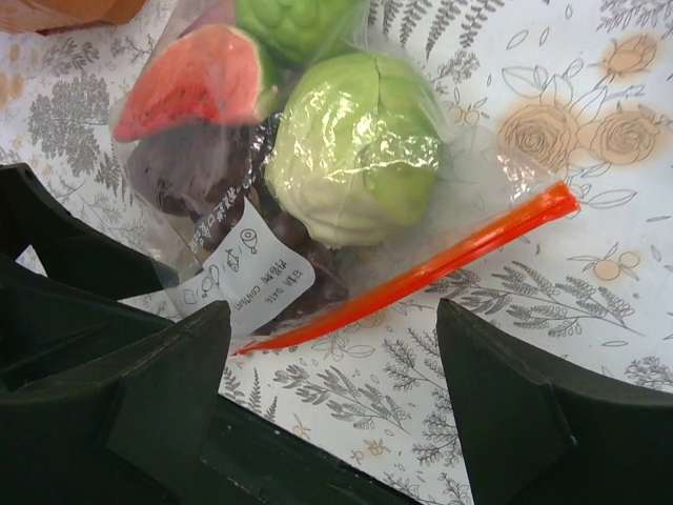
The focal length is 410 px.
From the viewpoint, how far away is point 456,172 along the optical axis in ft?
0.804

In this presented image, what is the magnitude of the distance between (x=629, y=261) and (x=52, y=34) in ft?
1.861

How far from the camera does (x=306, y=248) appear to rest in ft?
0.702

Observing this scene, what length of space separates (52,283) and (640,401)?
23.5cm

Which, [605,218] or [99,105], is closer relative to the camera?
[605,218]

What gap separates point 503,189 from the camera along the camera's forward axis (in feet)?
0.765

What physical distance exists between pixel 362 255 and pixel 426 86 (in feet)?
0.295

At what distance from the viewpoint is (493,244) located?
0.609 feet

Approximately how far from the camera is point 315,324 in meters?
0.248

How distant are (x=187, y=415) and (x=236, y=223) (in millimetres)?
117

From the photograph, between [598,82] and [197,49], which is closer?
[598,82]

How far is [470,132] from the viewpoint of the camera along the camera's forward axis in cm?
24.0

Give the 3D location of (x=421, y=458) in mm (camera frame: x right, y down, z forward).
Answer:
(55, 130, 266)

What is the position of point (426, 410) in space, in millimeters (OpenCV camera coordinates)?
(57, 98, 263)

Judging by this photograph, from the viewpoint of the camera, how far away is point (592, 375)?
83 mm

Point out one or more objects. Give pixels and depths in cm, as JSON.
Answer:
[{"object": "pale green ball", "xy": [352, 157], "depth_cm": 17.9}, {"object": "orange zip strip", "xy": [420, 275], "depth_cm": 21.0}, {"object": "red slice", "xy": [195, 79], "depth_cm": 23.8}]

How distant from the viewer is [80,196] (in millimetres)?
432

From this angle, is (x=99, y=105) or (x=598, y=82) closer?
(x=598, y=82)
